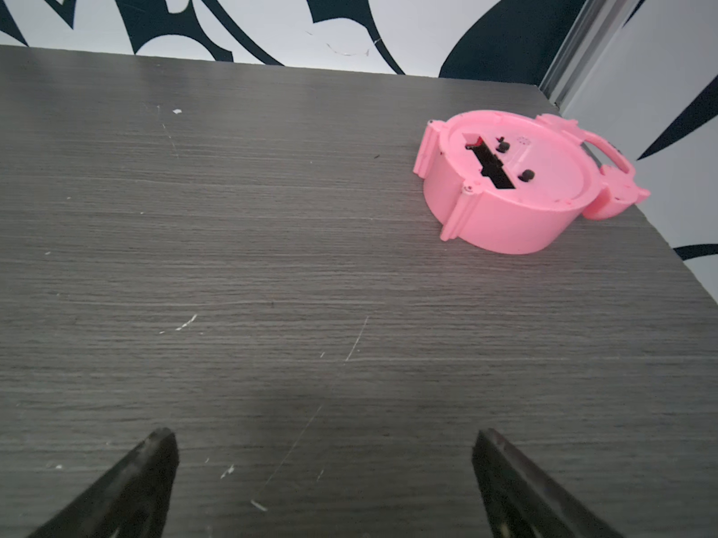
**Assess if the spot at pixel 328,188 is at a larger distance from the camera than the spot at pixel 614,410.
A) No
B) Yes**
B

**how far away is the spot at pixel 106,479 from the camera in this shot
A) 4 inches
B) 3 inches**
B

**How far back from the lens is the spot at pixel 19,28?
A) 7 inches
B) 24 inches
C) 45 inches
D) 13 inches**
D

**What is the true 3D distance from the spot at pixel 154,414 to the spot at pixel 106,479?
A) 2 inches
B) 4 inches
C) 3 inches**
C

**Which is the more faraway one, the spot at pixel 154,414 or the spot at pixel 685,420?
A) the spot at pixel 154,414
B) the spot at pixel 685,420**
B

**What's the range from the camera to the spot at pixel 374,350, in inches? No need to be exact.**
6 inches.

